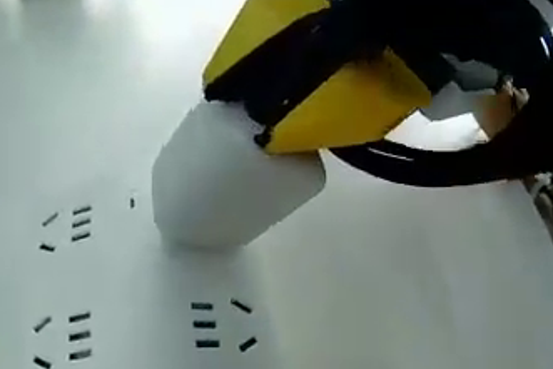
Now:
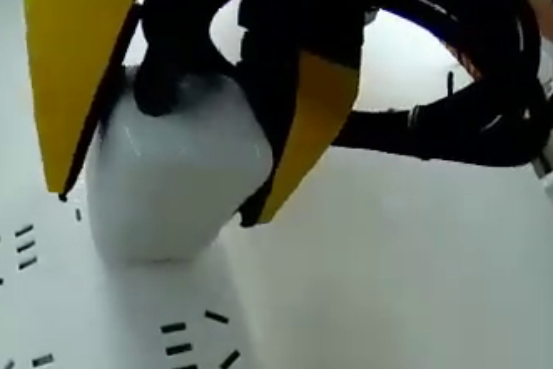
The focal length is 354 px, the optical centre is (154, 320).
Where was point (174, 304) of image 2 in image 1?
[205, 287]
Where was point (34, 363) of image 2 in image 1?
[70, 319]
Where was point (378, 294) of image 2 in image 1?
[388, 320]
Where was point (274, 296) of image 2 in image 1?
[293, 307]
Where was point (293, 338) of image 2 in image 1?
[306, 346]
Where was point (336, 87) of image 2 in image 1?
moved
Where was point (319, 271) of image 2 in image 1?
[336, 292]
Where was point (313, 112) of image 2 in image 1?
moved
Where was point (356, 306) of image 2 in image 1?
[367, 327]
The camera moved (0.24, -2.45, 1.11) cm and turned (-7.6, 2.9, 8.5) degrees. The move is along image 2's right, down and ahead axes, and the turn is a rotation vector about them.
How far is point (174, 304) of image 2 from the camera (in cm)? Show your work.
In image 1: (205, 287)
Lens distortion: small
With the camera's turn undone = (205, 287) rotated by (7.6, -2.9, -8.5) degrees = (179, 233)
Shift in y = 233 - 304 = -71 px
Pixels from centre = 233 - 320 = -87 px
Depth = (focal length * move down - pixels from centre * move ahead) / shift = (354 * (-2.45) - (-87) * 1.11) / (-71) = (-867.3 - (-96.57)) / (-71) = -770.73 / (-71) = 10.9 cm
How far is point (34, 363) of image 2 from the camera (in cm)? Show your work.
In image 1: (70, 319)
Lens distortion: too large to triangulate
Depth by eye: about 10.8 cm
